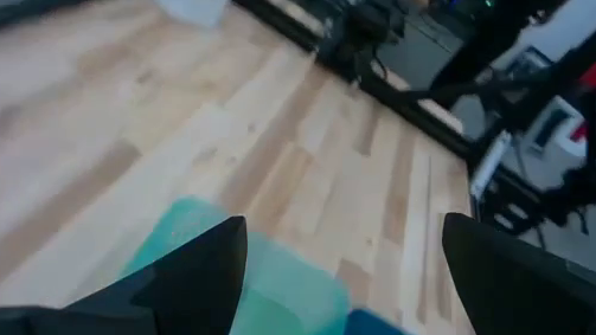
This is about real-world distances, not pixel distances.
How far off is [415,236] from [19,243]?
494 millimetres

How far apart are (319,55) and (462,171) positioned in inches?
15.46

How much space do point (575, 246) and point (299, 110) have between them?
2951 millimetres

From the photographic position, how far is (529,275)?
69 mm

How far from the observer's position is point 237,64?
0.653m

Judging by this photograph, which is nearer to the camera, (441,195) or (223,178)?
(223,178)

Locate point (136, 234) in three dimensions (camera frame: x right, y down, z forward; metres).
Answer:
(-0.159, 0.066, 0.382)

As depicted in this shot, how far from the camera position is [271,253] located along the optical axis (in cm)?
44.2

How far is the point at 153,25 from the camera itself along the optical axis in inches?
23.98

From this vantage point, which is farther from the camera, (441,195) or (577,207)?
(577,207)

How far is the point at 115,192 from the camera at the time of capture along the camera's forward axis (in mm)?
400

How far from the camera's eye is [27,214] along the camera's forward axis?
0.346m

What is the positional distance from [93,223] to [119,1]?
1.313 feet

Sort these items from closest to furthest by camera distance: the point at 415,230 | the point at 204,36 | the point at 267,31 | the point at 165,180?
the point at 165,180
the point at 415,230
the point at 204,36
the point at 267,31

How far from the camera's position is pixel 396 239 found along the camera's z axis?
56.3cm

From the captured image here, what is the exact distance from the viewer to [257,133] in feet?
1.854

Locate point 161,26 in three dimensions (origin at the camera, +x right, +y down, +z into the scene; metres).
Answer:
(-0.218, -0.227, 0.617)

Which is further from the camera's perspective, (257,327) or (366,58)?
(366,58)

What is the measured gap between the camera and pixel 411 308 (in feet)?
1.613

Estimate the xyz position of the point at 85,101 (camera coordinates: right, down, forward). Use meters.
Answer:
(-0.248, -0.078, 0.453)

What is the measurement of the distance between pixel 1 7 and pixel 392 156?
60.6 centimetres

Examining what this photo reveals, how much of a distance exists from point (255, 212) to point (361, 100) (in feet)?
1.386

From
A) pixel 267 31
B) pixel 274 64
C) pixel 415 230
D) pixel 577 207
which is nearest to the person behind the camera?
pixel 415 230
